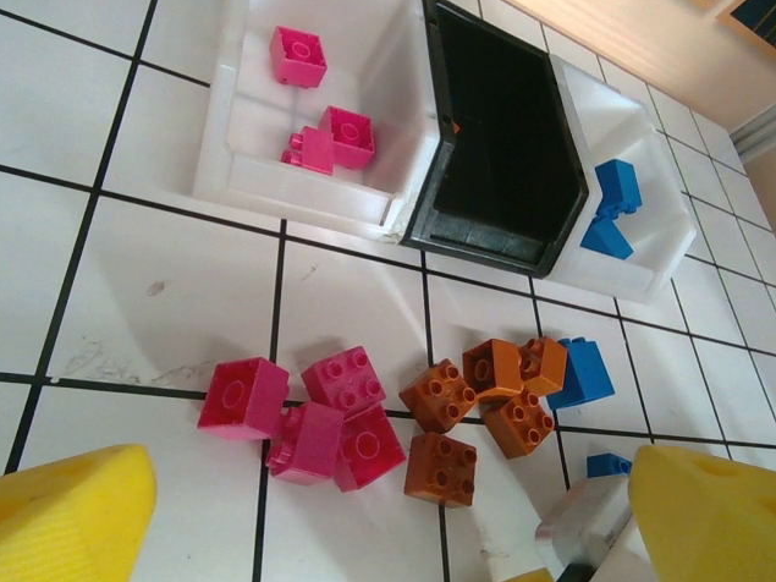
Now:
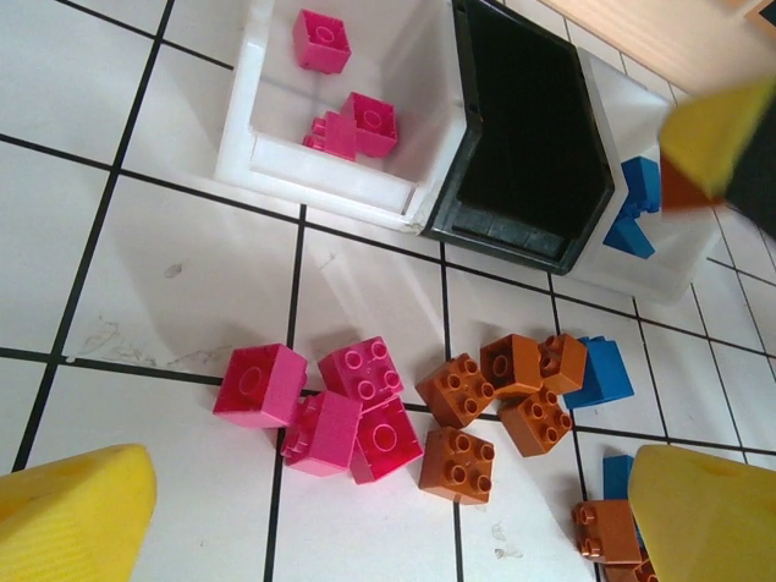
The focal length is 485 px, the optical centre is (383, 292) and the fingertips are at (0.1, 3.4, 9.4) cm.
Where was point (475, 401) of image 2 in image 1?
[457, 406]
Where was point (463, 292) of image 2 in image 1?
[445, 299]
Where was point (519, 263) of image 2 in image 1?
[499, 268]
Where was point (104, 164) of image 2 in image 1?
[84, 186]
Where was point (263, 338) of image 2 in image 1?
[247, 351]
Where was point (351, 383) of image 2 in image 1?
[333, 393]
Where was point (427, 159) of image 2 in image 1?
[403, 170]
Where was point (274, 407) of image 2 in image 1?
[257, 420]
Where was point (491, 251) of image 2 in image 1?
[470, 257]
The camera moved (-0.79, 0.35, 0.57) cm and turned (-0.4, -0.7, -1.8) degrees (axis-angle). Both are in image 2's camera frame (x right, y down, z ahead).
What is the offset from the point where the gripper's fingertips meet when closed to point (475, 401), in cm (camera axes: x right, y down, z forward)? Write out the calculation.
Match in image 1: (457, 406)
Lens distortion: small
Without the rotation = (457, 406) rotated by (0.4, 0.7, 1.8) degrees = (459, 405)
Parallax in x = 459 - 475 = -16 px
Pixels from centre = 459 - 383 = 76 px
Depth = (focal length * move right - pixels from centre * move ahead) / parallax = (485 * (-0.79) - 76 * 0.57) / (-16) = (-383.15 - 43.32) / (-16) = -426.47 / (-16) = 26.7 cm
Right of the camera = (x - centre x) * depth / focal length = (475 - 383) * 26.7 / 485 = 5.1 cm
Down from the camera = (y - centre y) * depth / focal length = (401 - 292) * 26.7 / 485 = 6.0 cm
Offset = (right, down, depth) - fingertips = (5.1, 6.0, 26.7) - (0.1, 3.4, 9.4) = (5.0, 2.6, 17.3) cm
Is that point where the fingertips would close? no
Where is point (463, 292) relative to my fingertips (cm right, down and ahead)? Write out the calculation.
Match in image 1: (445, 299)
Lens distortion: small, but the point shifts too little to triangulate reliably
Estimated depth: about 32.5 cm
Right of the camera = (x - centre x) * depth / focal length = (463 - 383) * 32.5 / 485 = 5.4 cm
Down from the camera = (y - centre y) * depth / focal length = (292 - 292) * 32.5 / 485 = 0.0 cm
Offset = (right, down, depth) - fingertips = (5.4, 0.0, 32.5) - (0.1, 3.4, 9.4) = (5.3, -3.4, 23.1) cm
Is that point where the fingertips would close? no
